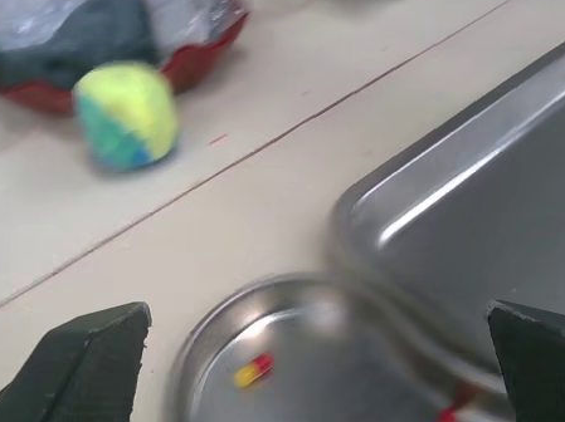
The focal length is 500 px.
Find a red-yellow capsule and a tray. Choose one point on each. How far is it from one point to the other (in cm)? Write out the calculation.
Red-yellow capsule: at (262, 366), depth ≈ 22.0 cm
Tray: at (351, 382), depth ≈ 21.1 cm
Gap in the image plane ≈ 3.8 cm
Depth gap = 22.0 - 21.1 = 0.9 cm
Straight-line distance = sqrt(gap in the image plane^2 + depth gap^2) = sqrt(3.8^2 + 0.9^2) = 3.9 cm
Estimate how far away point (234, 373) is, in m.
0.219
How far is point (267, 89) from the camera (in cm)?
39.9
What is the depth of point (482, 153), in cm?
30.5
